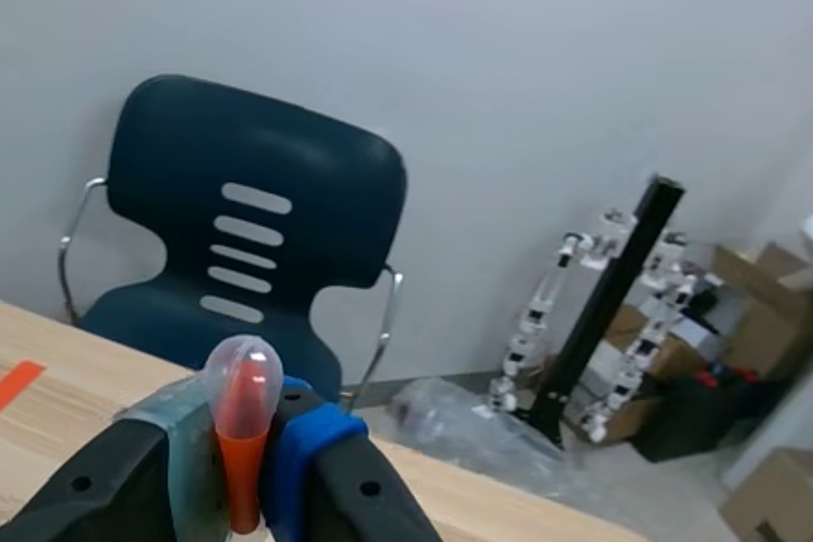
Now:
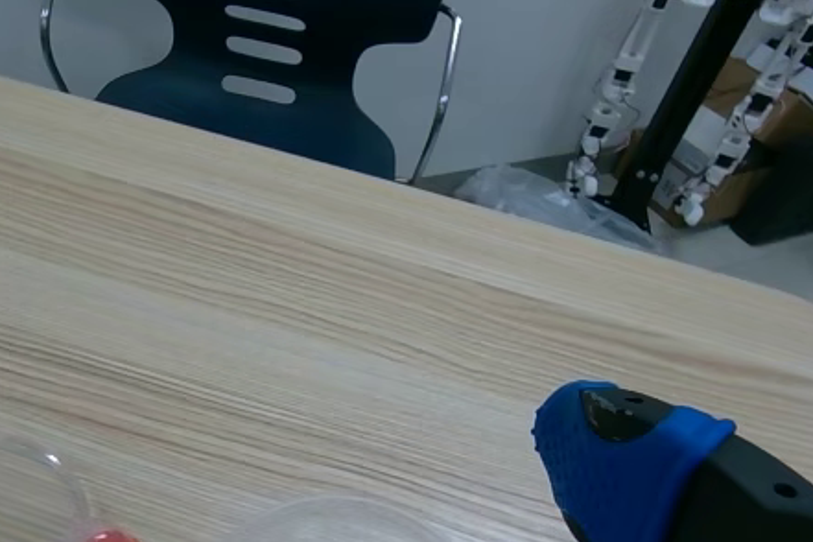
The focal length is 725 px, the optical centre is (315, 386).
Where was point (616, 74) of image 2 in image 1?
[530, 313]
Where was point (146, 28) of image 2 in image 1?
[141, 251]
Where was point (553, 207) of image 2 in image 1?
[478, 419]
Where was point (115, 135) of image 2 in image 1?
[138, 375]
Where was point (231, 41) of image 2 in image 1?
[212, 270]
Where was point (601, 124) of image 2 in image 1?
[519, 351]
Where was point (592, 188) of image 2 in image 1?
[511, 404]
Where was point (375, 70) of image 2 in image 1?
[329, 302]
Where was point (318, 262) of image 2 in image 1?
hidden
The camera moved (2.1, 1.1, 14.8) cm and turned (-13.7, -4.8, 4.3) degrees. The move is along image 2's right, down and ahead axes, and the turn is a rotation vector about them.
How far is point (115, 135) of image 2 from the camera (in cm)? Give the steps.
Match in image 1: (138, 375)
Lens distortion: small
With the camera's turn undone = (138, 375) rotated by (13.7, 4.8, -4.3) degrees = (190, 211)
Parallax in y = 211 - 135 = 76 px
Pixels from centre = 211 - 386 = -175 px
Depth = (focal length · move down - pixels from centre · move ahead) / parallax = (725 · 1.1 - (-175) · 14.8) / 76 = (797.5 - (-2590)) / 76 = 3387.5 / 76 = 44.6 cm
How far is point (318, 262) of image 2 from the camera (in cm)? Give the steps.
Match in image 1: hidden, so can't triangulate
Estimated depth ≈ 38.7 cm
